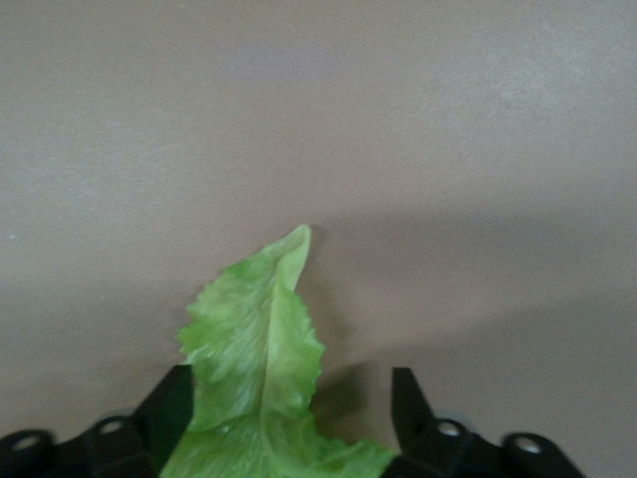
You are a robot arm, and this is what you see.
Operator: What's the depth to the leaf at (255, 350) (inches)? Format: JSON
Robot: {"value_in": 5.7}
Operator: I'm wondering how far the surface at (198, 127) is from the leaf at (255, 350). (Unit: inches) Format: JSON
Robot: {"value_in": 3.6}
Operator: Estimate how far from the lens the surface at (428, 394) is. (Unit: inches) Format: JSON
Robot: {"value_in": 6.7}
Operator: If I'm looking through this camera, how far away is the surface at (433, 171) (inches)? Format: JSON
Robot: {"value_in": 6.3}
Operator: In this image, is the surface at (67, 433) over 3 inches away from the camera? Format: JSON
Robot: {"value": true}
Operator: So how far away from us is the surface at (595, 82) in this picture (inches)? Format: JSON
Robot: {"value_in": 6.3}
